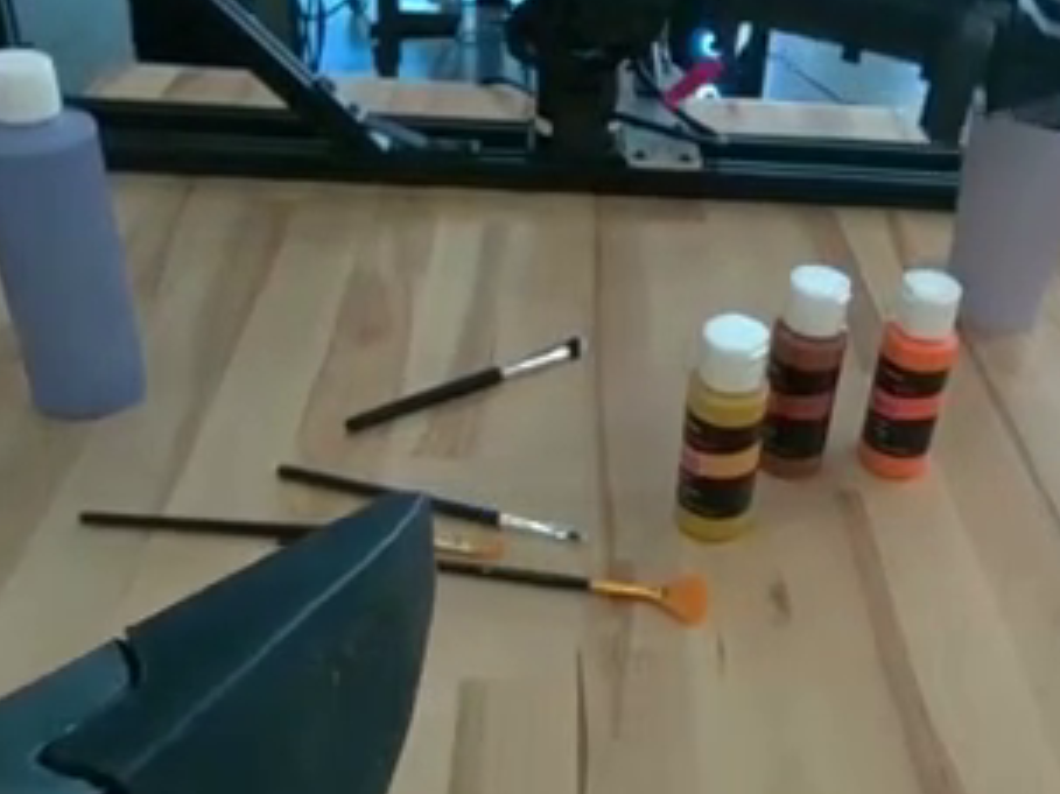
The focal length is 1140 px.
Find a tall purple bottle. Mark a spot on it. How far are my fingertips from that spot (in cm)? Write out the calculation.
Where the fingertips would meet: pixel (810, 545), depth ~ 10.9 cm
Tall purple bottle: pixel (33, 138), depth ~ 45.5 cm
Ahead = object depth - fingertip depth = 45.5 - 10.9 = 34.6 cm
Right of the fingertips ~ -28.0 cm
Down from the fingertips ~ -10.5 cm
Straight-line distance = sqrt(ahead**2 + right**2 + down**2) = sqrt(34.6**2 + (-28.0)**2 + (-10.5)**2) = 45.7 cm
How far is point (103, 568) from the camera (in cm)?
44.9
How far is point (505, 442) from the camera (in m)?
0.54
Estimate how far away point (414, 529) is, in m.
0.10
